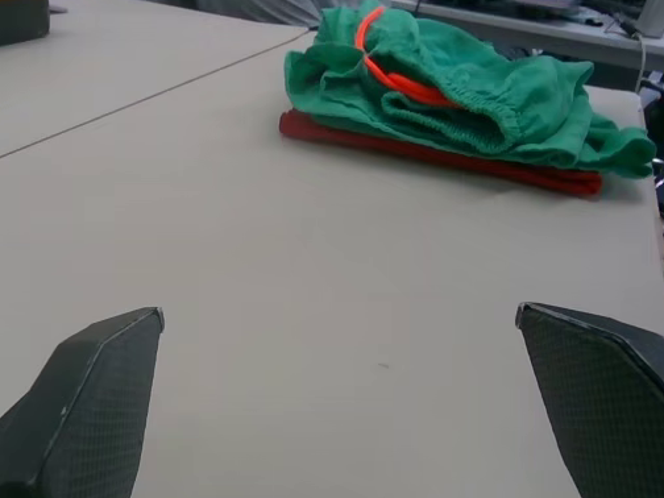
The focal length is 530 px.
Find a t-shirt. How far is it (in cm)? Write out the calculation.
Position in the image: (428, 158)
Edges: (279, 121), (599, 188)
Size in pixels = √((599 - 279)² + (188 - 121)²) = 327 px
True size ≈ 22.9 cm
Depth = focal length × true size / size in pixels = 530 × 22.9 / 327 = 37.1 cm
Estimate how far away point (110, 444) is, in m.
0.071
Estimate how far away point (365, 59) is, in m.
0.365
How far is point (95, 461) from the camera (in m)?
0.066
